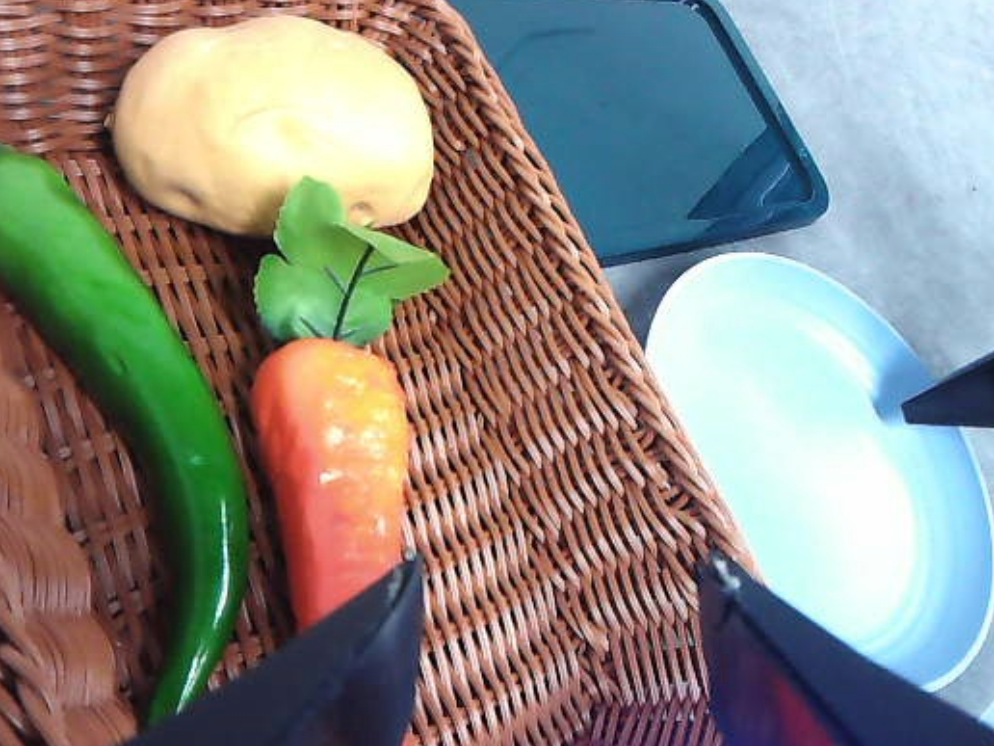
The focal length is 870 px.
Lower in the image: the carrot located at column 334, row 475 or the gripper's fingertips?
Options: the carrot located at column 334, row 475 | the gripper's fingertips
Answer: the gripper's fingertips
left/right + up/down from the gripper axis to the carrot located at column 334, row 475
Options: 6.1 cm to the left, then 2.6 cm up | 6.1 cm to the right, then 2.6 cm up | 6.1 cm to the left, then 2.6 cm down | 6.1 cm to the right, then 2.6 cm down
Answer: 6.1 cm to the left, then 2.6 cm down
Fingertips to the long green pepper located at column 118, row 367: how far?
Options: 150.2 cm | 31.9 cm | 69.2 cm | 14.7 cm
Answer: 14.7 cm
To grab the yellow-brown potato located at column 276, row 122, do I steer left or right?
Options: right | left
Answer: left
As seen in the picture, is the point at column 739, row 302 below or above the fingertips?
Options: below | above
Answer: above
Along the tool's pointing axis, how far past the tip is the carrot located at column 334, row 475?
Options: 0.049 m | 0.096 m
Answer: 0.096 m
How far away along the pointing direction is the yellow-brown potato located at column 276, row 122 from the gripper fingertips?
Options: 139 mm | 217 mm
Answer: 139 mm
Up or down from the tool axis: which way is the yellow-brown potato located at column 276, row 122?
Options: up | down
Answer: up
